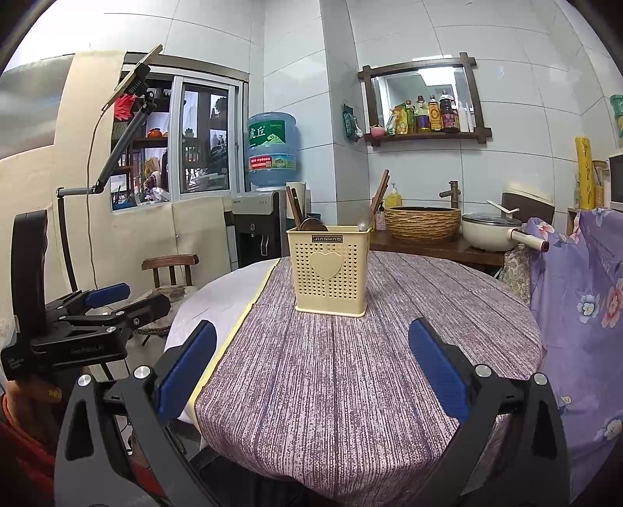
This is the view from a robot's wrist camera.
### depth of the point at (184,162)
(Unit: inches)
I'd estimate 41.9 inches.

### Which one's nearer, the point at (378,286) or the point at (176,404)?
That would be the point at (176,404).

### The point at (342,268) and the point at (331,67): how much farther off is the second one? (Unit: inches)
Approximately 24.4 inches.

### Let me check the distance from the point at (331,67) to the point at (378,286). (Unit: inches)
Somewhere around 46.9 inches.

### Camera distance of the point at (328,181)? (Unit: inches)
Close to 45.8 inches.

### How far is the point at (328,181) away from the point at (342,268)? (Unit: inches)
Estimated: 33.7 inches.

